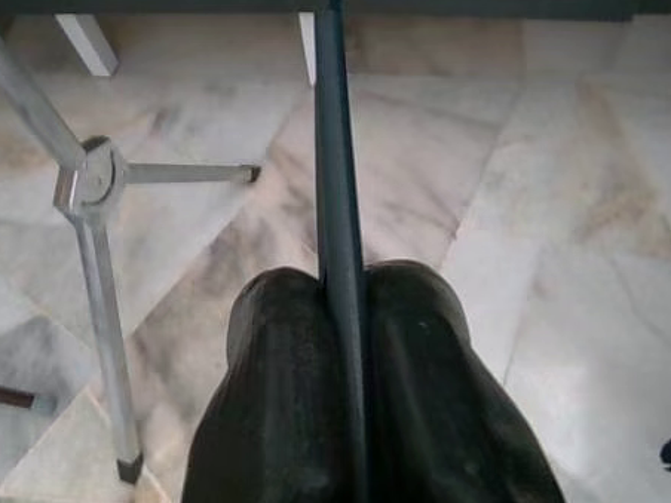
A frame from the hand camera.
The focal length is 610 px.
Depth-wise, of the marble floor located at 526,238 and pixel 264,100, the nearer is the marble floor located at 526,238.
